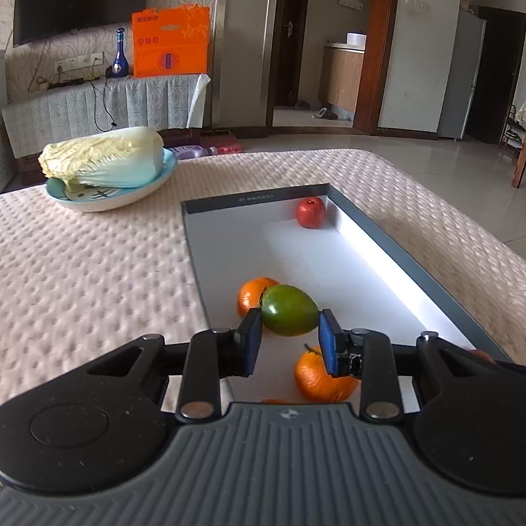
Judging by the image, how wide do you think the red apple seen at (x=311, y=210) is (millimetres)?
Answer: 32 millimetres
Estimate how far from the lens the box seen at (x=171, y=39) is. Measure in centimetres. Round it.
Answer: 126 centimetres
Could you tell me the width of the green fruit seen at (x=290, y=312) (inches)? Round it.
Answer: 1 inch
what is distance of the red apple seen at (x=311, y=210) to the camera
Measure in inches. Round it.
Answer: 13 inches
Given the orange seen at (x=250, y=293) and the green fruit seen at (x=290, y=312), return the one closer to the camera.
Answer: the green fruit
